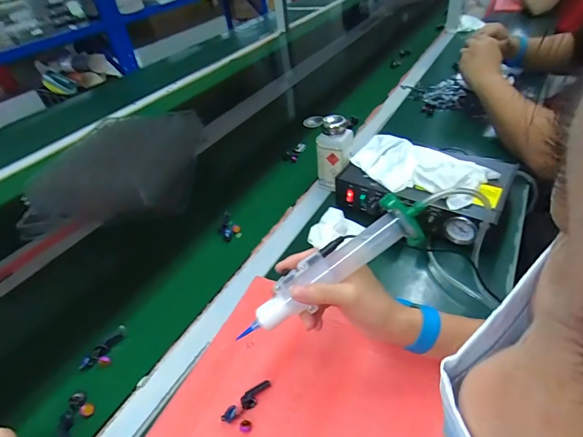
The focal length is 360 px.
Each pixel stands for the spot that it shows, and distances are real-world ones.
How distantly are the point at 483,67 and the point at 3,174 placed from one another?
1.097 meters

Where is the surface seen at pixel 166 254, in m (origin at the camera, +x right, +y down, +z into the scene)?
(-0.255, 0.073, 0.737)

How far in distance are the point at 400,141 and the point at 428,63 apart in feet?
2.299

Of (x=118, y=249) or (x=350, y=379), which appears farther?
(x=118, y=249)

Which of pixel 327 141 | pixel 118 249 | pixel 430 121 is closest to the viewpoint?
pixel 327 141

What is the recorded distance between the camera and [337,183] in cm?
57.3

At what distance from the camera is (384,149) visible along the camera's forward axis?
2.041 ft

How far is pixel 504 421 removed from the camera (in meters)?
0.074

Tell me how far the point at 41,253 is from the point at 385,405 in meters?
0.562

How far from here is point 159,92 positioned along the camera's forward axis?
113.3cm

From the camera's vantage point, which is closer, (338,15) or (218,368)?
(218,368)

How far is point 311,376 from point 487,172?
1.250ft

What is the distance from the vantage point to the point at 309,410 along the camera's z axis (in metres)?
0.361

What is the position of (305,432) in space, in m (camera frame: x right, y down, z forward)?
(0.013, 0.204, 0.344)

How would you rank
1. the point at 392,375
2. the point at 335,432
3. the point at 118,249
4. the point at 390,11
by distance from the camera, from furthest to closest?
the point at 390,11, the point at 118,249, the point at 392,375, the point at 335,432

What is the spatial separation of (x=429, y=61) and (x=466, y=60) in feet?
1.427

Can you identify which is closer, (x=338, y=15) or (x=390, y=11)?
(x=390, y=11)

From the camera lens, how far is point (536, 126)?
2.753 ft

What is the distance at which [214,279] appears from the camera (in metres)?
0.786

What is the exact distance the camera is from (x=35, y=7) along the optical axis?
209.1cm

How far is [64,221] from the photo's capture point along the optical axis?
627mm

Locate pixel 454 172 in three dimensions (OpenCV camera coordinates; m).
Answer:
(0.229, -0.065, 0.508)

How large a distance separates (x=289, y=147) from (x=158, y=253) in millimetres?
1186
